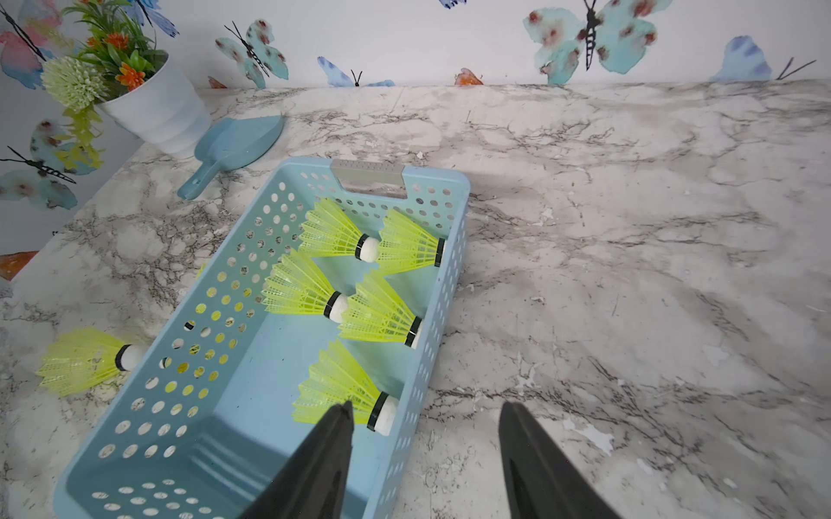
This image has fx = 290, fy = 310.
(1) gripper has to go right for the shuttlecock seen at [88, 355]? Yes or no?
Solution: No.
(2) If the hand keeps moving straight where it points, how far until the fingertips are level with the shuttlecock seen at [88, 355] in centimeters?
Solution: The remaining forward travel before the fingers are even with the shuttlecock seen at [88, 355] is 15.7 centimeters.
